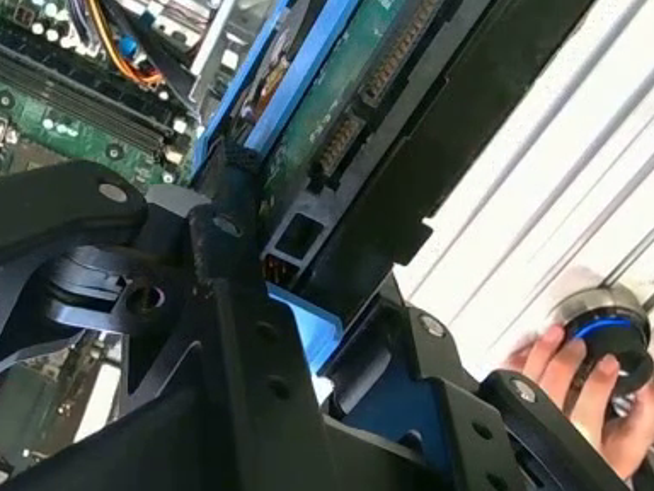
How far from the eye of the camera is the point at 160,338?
0.361ft

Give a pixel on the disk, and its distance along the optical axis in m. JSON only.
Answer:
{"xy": [385, 63], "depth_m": 0.119}

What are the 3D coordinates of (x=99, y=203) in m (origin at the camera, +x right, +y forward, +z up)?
(-0.036, 0.104, 0.007)

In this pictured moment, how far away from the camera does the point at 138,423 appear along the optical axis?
77 millimetres

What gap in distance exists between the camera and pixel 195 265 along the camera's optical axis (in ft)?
0.361

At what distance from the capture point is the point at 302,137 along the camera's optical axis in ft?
0.458

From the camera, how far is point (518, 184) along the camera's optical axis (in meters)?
0.474

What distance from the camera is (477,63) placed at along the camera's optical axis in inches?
4.47

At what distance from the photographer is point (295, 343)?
94 millimetres

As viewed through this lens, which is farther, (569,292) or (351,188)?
(569,292)

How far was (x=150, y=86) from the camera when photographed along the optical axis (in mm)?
384

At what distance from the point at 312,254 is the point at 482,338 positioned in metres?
0.431

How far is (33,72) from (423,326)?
34.5 cm

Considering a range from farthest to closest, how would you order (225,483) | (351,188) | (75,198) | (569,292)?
(569,292), (351,188), (75,198), (225,483)

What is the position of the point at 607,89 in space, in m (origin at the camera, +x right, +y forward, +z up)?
(0.173, 0.443, 0.097)

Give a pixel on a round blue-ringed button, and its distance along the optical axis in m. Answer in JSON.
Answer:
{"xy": [603, 331], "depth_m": 0.496}

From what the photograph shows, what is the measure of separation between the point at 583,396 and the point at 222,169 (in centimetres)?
41.2

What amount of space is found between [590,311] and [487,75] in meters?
0.429

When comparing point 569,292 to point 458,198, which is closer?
point 458,198
